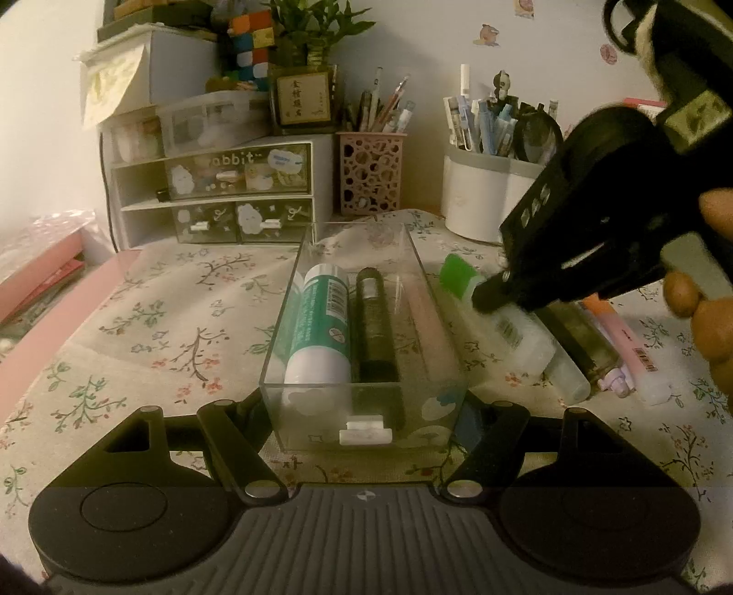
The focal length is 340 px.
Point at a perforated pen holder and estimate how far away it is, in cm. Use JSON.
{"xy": [370, 155], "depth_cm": 34.6}
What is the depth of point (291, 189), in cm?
27.7
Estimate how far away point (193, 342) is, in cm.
18.6
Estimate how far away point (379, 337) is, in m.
0.154
